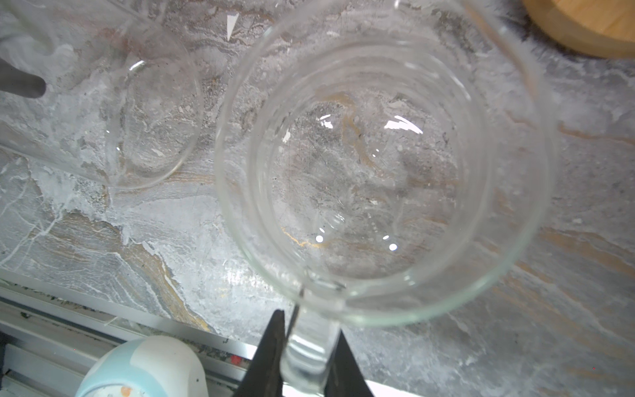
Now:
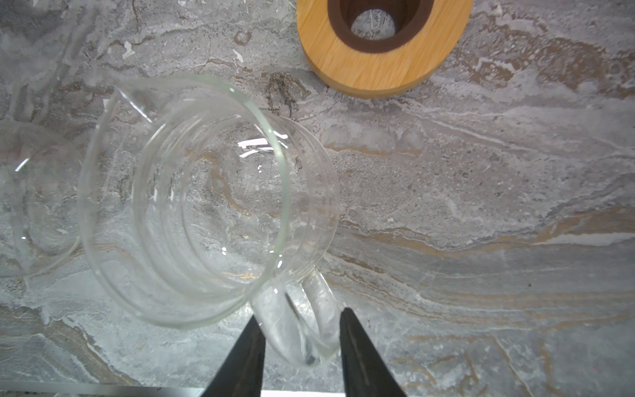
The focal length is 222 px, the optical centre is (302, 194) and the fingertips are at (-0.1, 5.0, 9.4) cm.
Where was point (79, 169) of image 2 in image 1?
[190, 88]
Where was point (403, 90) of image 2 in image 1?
out of view
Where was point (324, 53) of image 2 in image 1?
out of view
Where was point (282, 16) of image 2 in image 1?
out of view
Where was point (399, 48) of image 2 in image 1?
out of view
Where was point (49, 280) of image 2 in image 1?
[135, 200]
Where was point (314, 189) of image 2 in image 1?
[479, 161]
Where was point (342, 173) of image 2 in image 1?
[514, 150]
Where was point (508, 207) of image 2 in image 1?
out of view
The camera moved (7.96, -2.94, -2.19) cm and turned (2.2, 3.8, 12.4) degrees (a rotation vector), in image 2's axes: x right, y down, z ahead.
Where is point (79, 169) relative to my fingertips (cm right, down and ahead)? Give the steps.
Match in image 1: (190, 88)
Lens distortion: small
Without the rotation = (190, 88) rotated by (-2.2, -3.8, -12.4) degrees = (153, 123)
Disparity in x = 153 - 79 = 74 px
Pixels from centre = 153 - 302 = -149 px
Depth = (focal length * move right - pixels from centre * move ahead) / disparity = (222 * 7.96 - (-149) * (-2.19)) / 74 = (1767.12 - 326.31) / 74 = 1440.81 / 74 = 19.5 cm
Right of the camera = (x - centre x) * depth / focal length = (79 - 302) * 19.5 / 222 = -19.6 cm
Down from the camera = (y - centre y) * depth / focal length = (169 - 194) * 19.5 / 222 = -2.2 cm
Offset = (right, down, depth) - fingertips = (-19.6, -2.2, 19.5) - (-0.1, 5.0, 9.4) = (-19.5, -7.2, 10.1) cm
Between the fingers? no
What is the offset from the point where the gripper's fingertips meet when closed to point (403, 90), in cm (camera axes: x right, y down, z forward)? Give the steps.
Match in image 1: out of view, so can't triangulate
Estimated depth: about 13.4 cm
Right of the camera: about 6.1 cm
Down from the camera: about -5.9 cm
Offset = (right, down, depth) - fingertips = (6.1, -5.9, 13.4) - (-0.1, 5.0, 9.4) = (6.2, -10.9, 4.0) cm
Between the fingers? no
